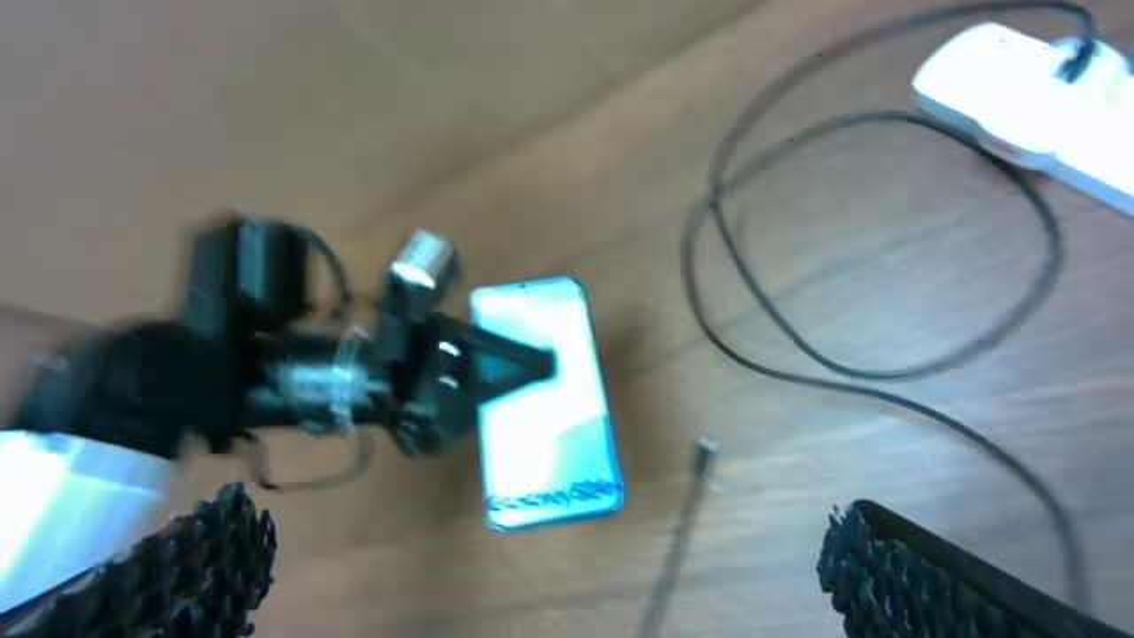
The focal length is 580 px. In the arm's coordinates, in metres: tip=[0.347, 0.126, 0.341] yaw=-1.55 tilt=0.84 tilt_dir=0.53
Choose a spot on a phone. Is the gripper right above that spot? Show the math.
Phone: at (550, 451)
Going straight down, the gripper lands at: (810, 496)
Gap right in the image ≈ -0.120 m
Gap up in the image ≈ 0.027 m
Image right, in the arm's axes = (cos(yaw), sin(yaw)) = (cos(-1.55), sin(-1.55)) = (0.021, -1.000)
Image up, in the arm's axes = (-sin(yaw), cos(yaw)) = (1.000, 0.021)
Move = gap right × image right + gap up × image up = -0.120 × (0.021, -1.000) + 0.027 × (1.000, 0.021) = (0.024, 0.121) m
Target = tip + move = (0.347, 0.126) + (0.024, 0.121) = (0.371, 0.247) m
Length of the move = √(0.024² + 0.121²) = 0.123 m
Lined up (within 0.02 m)? 0.123 ≥ 0.02, so no
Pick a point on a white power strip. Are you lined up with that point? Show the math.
White power strip: at (1049, 123)
Going straight down, the gripper lands at: (810, 496)
Gap right in the image ≈ 0.159 m
Gap up in the image ≈ 0.212 m
Image right, in the arm's axes = (cos(yaw), sin(yaw)) = (cos(-1.55), sin(-1.55)) = (0.021, -1.000)
Image up, in the arm's axes = (-sin(yaw), cos(yaw)) = (1.000, 0.021)
Move = gap right × image right + gap up × image up = 0.159 × (0.021, -1.000) + 0.212 × (1.000, 0.021) = (0.215, -0.155) m
Target = tip + move = (0.347, 0.126) + (0.215, -0.155) = (0.562, -0.029) m
Length of the move = √(0.215² + (-0.155)²) = 0.265 m
Lined up (within 0.02 m)? 0.265 ≥ 0.02, so no
